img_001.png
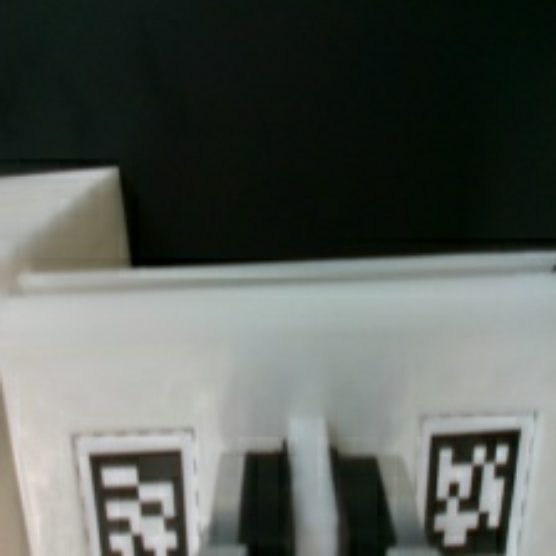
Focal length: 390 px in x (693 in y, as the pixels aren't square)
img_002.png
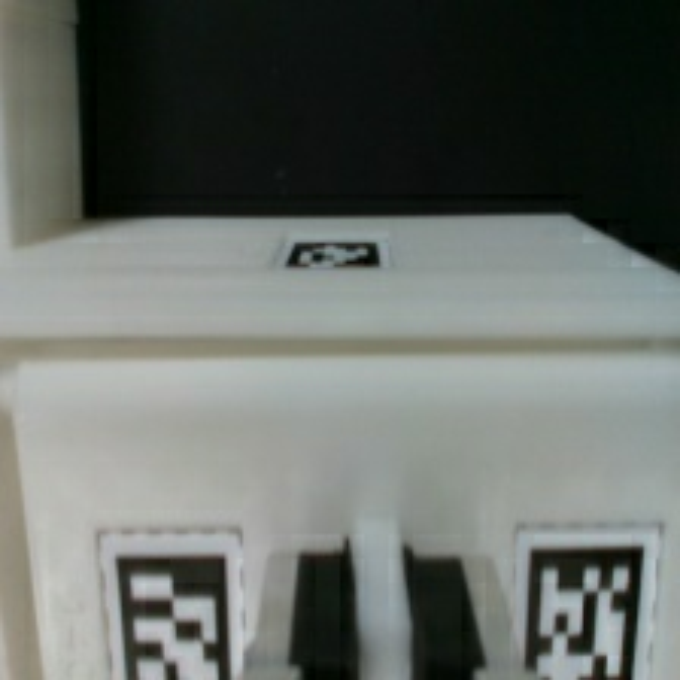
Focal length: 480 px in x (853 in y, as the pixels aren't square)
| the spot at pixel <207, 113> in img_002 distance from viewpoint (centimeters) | 13.1 |
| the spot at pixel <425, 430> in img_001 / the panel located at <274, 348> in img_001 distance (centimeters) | 4.5 |
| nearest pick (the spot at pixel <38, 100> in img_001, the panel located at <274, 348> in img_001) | panel located at <274, 348> in img_001 |
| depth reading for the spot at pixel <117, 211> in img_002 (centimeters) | 13.6 |
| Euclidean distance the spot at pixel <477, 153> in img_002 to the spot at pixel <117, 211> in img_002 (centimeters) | 10.1 |
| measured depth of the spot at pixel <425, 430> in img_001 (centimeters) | 11.0 |
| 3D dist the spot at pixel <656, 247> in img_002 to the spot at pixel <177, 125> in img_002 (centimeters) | 13.4 |
